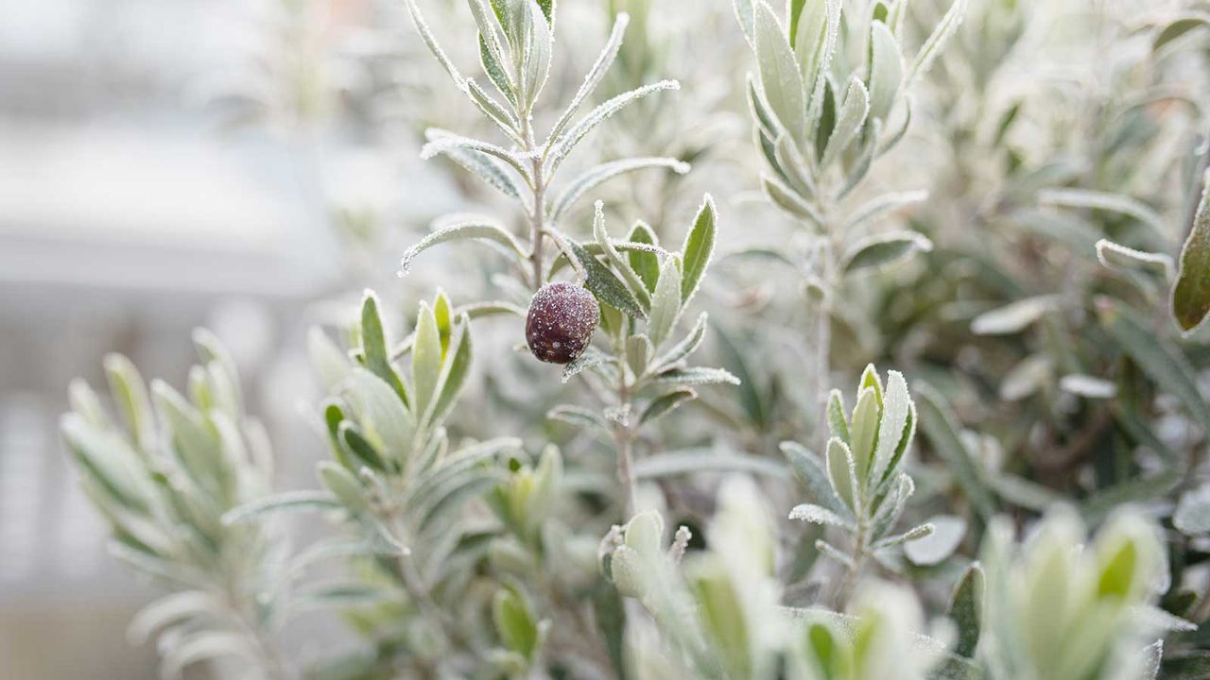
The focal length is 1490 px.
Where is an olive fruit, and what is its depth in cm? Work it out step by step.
Position in the image: (561, 322)
Edges: (543, 360), (579, 285)
Span in pixels = √((579 - 543)² + (360 - 285)²) = 83 px
Actual span ≈ 1.8 cm
Distance = focal length × actual span / span in pixels = 1490 × 1.8 / 83 = 32.3 cm
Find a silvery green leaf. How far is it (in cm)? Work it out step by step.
Position in the image: (703, 465)
Edges: (634, 464), (785, 467)
Span in pixels = √((785 - 634)² + (467 - 464)²) = 151 px
Actual span ≈ 4.0 cm
Distance = focal length × actual span / span in pixels = 1490 × 4.0 / 151 = 39.5 cm
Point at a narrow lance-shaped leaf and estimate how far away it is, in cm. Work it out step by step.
Position in the image: (608, 175)
Edges: (554, 200), (687, 163)
Span in pixels = √((687 - 554)² + (200 - 163)²) = 138 px
Actual span ≈ 3.3 cm
Distance = focal length × actual span / span in pixels = 1490 × 3.3 / 138 = 35.6 cm
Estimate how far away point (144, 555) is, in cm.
45.1
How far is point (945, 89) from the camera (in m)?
0.51
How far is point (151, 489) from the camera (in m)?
0.45
